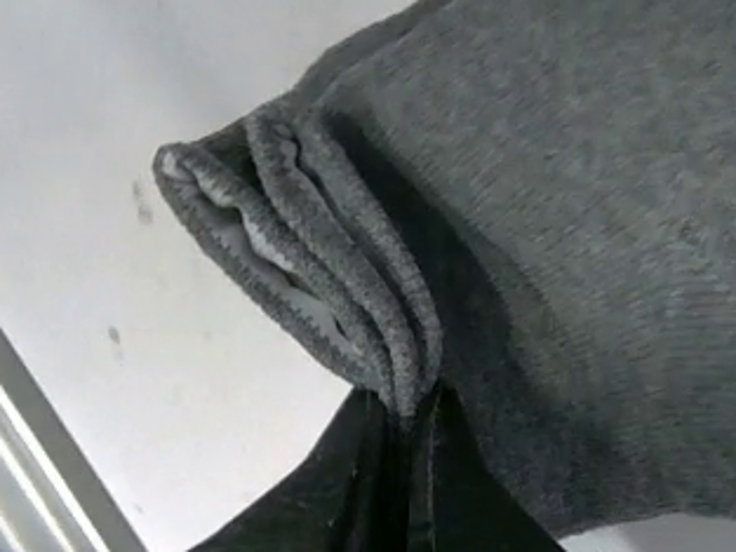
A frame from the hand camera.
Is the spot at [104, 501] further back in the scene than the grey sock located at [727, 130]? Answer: yep
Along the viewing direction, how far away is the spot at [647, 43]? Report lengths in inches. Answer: 4.9
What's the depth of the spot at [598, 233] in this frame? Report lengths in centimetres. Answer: 13.4
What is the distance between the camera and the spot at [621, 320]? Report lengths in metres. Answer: 0.134
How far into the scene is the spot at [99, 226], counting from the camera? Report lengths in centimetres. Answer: 22.4
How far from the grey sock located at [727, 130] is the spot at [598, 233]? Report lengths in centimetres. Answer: 2.4
